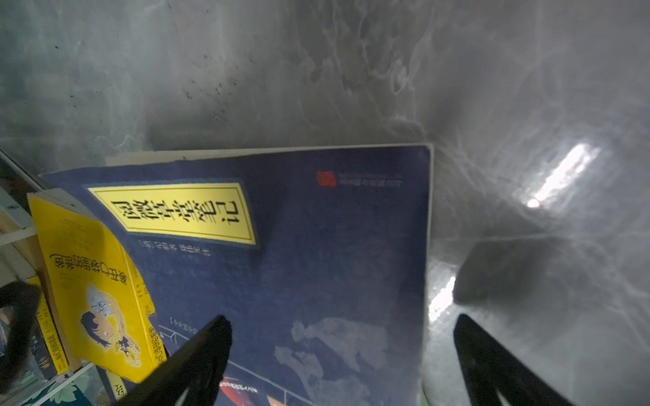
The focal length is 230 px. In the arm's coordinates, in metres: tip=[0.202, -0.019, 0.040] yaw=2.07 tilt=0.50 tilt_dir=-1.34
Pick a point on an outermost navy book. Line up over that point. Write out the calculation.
Outermost navy book: at (278, 239)
Going straight down, the gripper lands at: (345, 312)
Error right in the image ≈ -0.032 m
Error up in the image ≈ 0.028 m
Image right, in the arm's axes = (cos(yaw), sin(yaw)) = (cos(2.07), sin(2.07)) = (-0.479, 0.878)
Image up, in the arm's axes = (-sin(yaw), cos(yaw)) = (-0.878, -0.479)
Move = error right × image right + error up × image up = -0.032 × (-0.479, 0.878) + 0.028 × (-0.878, -0.479) = (-0.009, -0.042) m
New position = tip + move = (0.202, -0.019) + (-0.009, -0.042) = (0.193, -0.061) m
Length of the move = √((-0.009)² + (-0.042)²) = 0.043 m
Lined up to begin with (within 0.02 m)? 0.043 ≥ 0.02, so no
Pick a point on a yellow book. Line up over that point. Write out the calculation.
Yellow book: at (100, 295)
Going straight down, the gripper lands at: (345, 312)
Error right in the image ≈ -0.302 m
Error up in the image ≈ -0.107 m, ignoring height (the point only appears above the landing spot because of the viewpoint)
Image right, in the arm's axes = (cos(yaw), sin(yaw)) = (cos(2.07), sin(2.07)) = (-0.479, 0.878)
Image up, in the arm's axes = (-sin(yaw), cos(yaw)) = (-0.878, -0.479)
Move = error right × image right + error up × image up = -0.302 × (-0.479, 0.878) + (-0.107) × (-0.878, -0.479) = (0.239, -0.214) m
New position = tip + move = (0.202, -0.019) + (0.239, -0.214) = (0.441, -0.233) m
Length of the move = √(0.239² + (-0.214)²) = 0.321 m
Lined up to begin with (within 0.02 m)? 0.321 ≥ 0.02, so no
